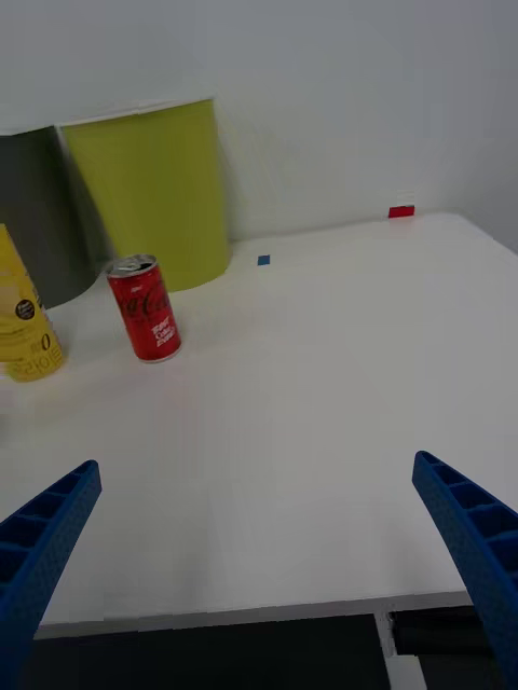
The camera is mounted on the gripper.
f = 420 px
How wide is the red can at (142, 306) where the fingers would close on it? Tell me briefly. Roughly 50 mm.
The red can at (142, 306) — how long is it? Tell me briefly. That's around 113 mm.
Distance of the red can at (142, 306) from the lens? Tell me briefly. 417 mm from the camera.
